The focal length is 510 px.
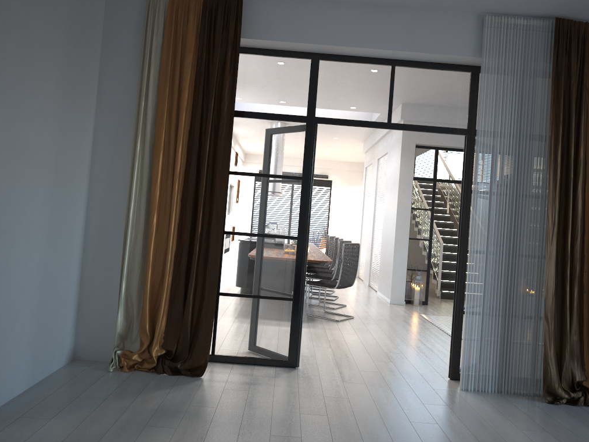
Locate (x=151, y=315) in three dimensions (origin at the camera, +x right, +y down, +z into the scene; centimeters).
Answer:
(-112, 74, 407)

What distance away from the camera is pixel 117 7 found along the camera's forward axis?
4.18 m

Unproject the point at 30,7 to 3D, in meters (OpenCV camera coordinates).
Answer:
(-1.58, -1.28, 3.04)

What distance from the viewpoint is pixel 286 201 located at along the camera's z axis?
4.41 m

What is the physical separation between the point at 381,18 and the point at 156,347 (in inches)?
126

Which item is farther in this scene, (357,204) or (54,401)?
(357,204)

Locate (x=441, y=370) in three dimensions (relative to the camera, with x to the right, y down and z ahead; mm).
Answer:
(1331, 1351, 4711)

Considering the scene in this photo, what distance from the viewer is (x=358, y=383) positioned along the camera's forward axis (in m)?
4.12

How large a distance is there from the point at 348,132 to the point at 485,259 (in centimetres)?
786

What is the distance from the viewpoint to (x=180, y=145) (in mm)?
4065

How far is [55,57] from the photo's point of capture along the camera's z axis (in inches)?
134

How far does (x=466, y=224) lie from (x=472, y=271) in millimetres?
455

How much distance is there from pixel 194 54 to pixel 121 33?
64cm

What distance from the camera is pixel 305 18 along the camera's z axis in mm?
4196

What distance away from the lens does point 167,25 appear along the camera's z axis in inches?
163

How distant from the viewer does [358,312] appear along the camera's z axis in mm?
7544

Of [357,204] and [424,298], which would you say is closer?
[424,298]

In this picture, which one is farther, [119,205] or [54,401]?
[119,205]

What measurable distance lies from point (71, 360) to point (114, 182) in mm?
1460

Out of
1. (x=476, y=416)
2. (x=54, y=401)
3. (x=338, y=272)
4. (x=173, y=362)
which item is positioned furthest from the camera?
(x=338, y=272)

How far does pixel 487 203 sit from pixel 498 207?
3.6 inches

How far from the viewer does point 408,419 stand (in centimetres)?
343

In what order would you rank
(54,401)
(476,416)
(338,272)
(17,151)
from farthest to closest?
(338,272) > (476,416) > (54,401) > (17,151)
